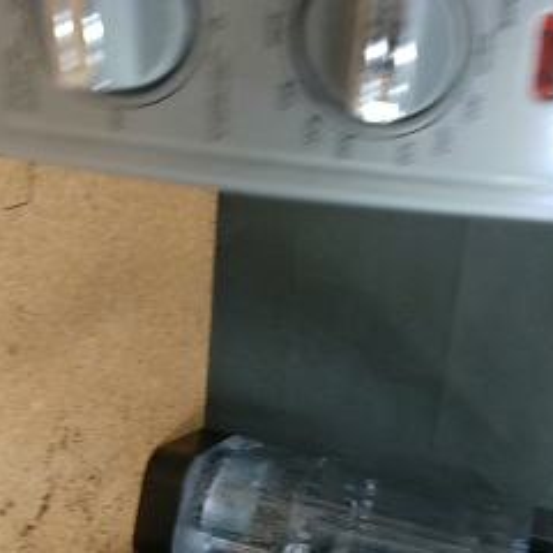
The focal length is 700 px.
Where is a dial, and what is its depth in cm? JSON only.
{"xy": [383, 63], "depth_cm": 14.0}
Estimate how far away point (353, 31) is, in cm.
15.4
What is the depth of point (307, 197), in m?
0.172
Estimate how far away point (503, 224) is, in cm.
50.1
